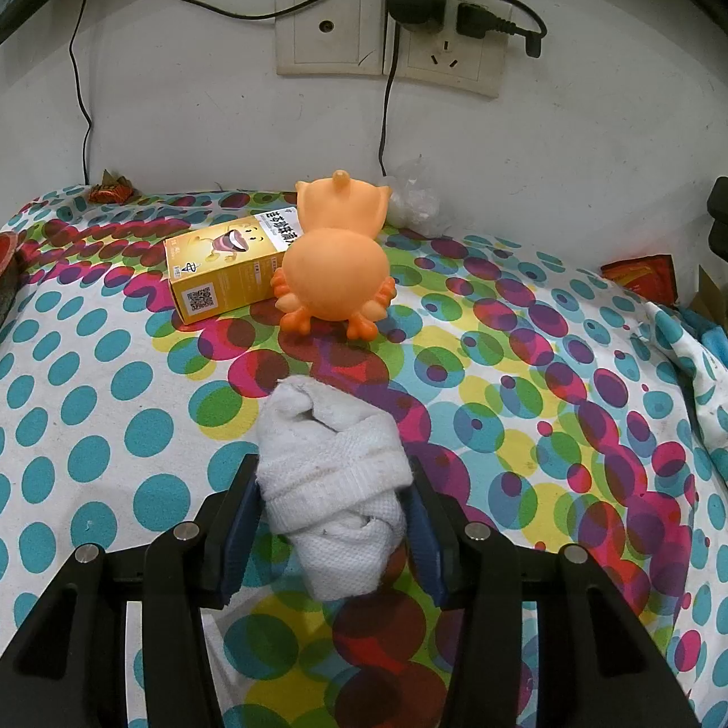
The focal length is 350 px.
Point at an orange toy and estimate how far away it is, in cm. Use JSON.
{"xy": [333, 273], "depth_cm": 14.4}
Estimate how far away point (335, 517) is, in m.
0.090
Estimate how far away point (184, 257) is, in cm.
16.6
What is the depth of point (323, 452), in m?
0.098
